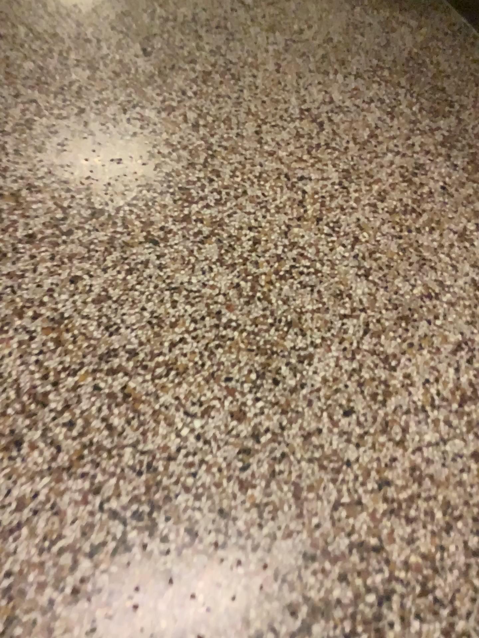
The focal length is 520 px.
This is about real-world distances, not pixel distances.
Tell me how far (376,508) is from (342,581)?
0.17m

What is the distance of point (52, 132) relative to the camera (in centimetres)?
176

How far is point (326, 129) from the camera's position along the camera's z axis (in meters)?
1.92

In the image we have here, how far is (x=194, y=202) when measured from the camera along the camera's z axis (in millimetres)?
1631

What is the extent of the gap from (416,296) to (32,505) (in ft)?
3.63

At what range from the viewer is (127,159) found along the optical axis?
67.6 inches

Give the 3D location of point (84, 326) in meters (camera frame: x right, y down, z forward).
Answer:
(-0.39, 0.04, 1.33)

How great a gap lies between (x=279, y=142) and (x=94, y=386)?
1100 millimetres

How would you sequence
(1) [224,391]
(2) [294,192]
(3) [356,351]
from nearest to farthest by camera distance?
(1) [224,391] < (3) [356,351] < (2) [294,192]

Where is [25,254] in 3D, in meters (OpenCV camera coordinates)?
(-0.59, -0.16, 1.45)

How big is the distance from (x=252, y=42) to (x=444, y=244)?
1.26 meters

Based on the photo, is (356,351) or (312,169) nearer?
(356,351)

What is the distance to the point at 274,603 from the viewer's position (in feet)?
3.29

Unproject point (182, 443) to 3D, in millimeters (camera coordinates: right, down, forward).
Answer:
(-126, 294, 1173)

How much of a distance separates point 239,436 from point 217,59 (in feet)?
5.28

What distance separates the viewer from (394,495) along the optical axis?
1.15 metres

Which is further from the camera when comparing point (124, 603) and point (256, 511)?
point (256, 511)

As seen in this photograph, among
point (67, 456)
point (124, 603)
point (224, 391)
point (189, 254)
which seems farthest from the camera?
point (189, 254)

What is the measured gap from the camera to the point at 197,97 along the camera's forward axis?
1.97 metres

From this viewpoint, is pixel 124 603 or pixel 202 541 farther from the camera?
pixel 202 541

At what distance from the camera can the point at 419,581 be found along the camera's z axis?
1050 mm

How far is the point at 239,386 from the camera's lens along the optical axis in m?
1.27

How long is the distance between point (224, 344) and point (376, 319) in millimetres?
426
